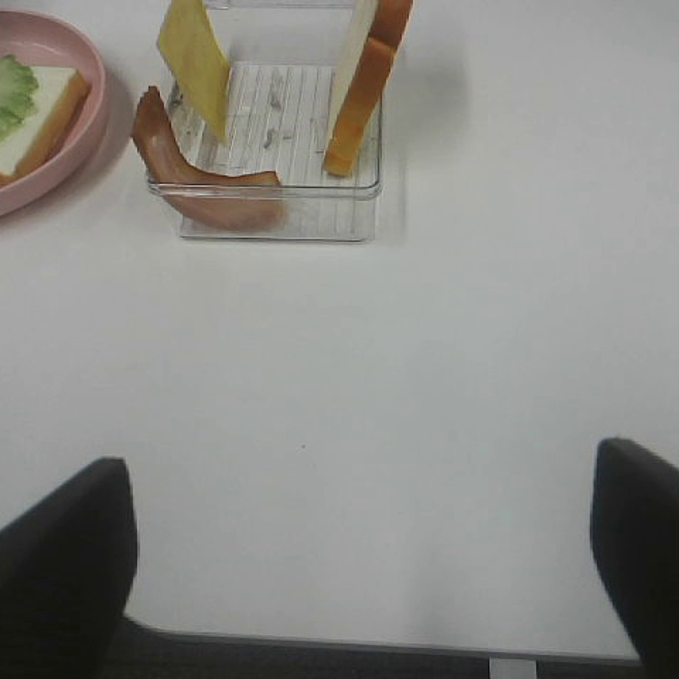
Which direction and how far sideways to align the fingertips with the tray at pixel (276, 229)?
Just about 1.5 inches left.

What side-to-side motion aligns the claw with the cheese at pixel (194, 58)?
Roughly 3.7 inches left.

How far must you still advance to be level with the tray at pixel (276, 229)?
Approx. 12.4 inches.

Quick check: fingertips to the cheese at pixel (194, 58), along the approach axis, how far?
15.4 inches more.

